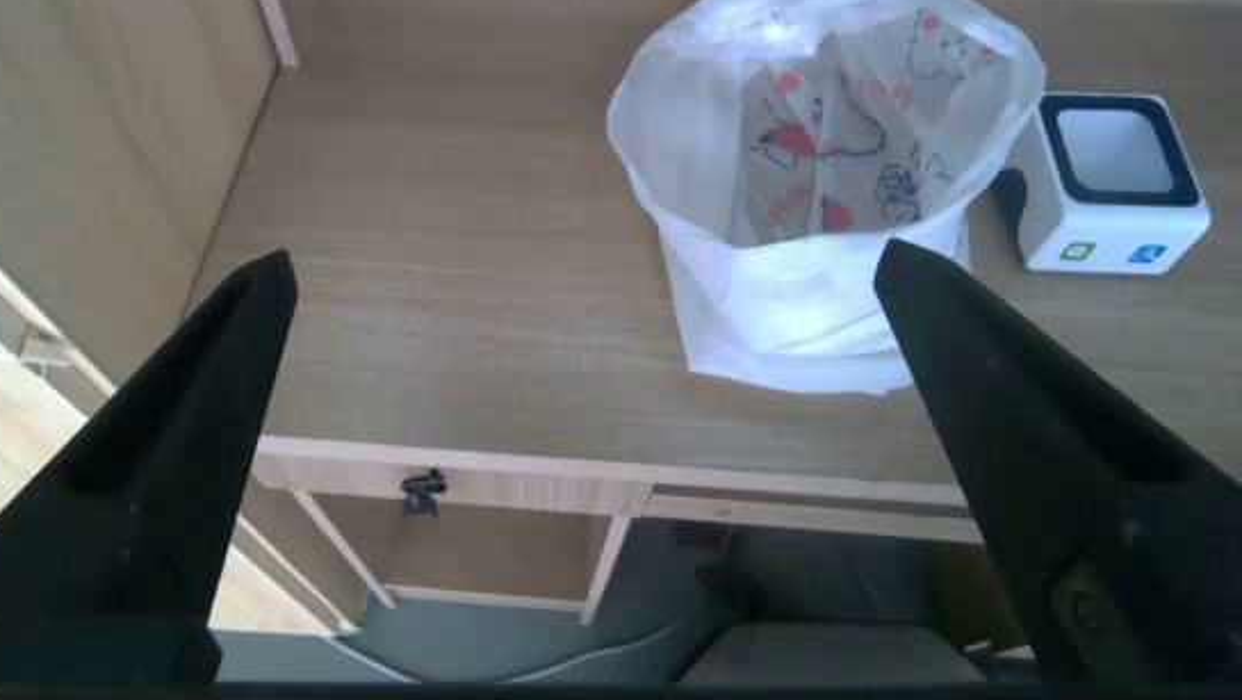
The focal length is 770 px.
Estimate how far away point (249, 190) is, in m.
0.548
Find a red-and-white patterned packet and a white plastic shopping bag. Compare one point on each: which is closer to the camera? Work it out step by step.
Red-and-white patterned packet: pixel (821, 131), depth: about 57.1 cm
White plastic shopping bag: pixel (785, 290), depth: about 39.4 cm
Comparison: 39.4 < 57.1
Answer: white plastic shopping bag
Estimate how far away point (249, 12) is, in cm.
56.1
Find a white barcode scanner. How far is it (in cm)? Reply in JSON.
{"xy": [1110, 176], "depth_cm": 47.9}
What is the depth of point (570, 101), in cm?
60.1
